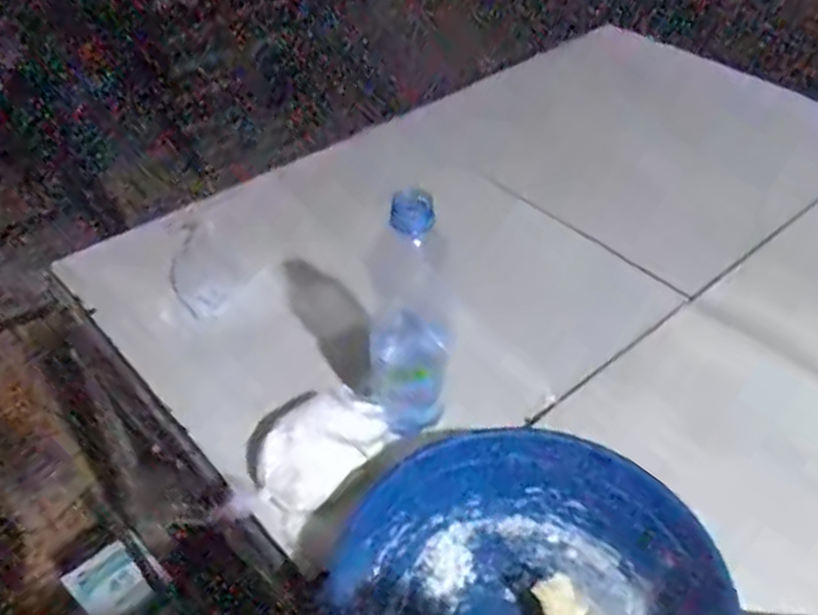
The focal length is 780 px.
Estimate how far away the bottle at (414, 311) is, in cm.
61.2
